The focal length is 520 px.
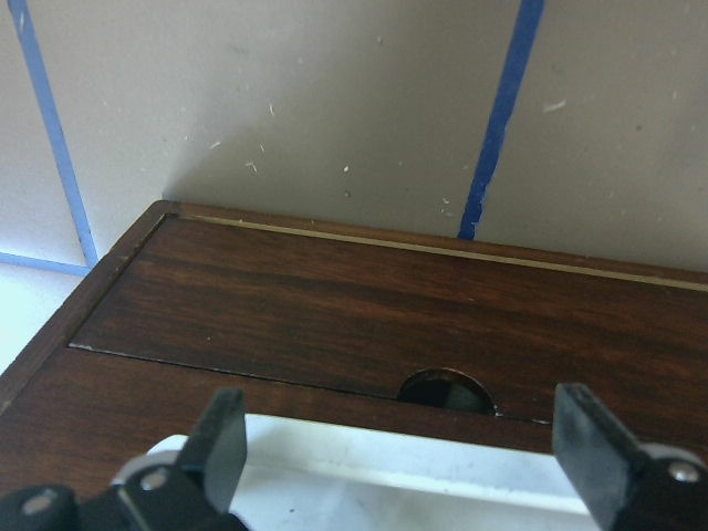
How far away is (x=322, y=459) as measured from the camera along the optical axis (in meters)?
0.18

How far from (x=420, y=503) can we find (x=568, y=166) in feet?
0.58

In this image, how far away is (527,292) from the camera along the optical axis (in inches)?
10.39

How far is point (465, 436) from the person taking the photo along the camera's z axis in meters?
0.19

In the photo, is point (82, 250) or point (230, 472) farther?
point (82, 250)

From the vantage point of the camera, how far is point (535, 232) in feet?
0.94

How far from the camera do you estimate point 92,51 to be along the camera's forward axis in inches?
10.17

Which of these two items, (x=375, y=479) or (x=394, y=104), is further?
(x=394, y=104)

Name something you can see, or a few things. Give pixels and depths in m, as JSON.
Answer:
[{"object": "handle", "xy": [387, 470], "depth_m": 0.178}]

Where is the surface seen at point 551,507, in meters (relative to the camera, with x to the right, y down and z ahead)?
(0.065, 0.084, 0.177)

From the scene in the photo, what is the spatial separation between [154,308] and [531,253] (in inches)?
7.79

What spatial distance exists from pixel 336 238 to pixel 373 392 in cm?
10.3

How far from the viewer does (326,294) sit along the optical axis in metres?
0.25

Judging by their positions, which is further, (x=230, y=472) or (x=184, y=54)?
(x=184, y=54)

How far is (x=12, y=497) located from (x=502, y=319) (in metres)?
0.20

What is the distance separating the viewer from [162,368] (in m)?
0.21

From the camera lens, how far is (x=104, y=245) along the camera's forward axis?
340 mm

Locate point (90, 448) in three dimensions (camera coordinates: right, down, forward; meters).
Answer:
(-0.097, 0.066, 0.183)
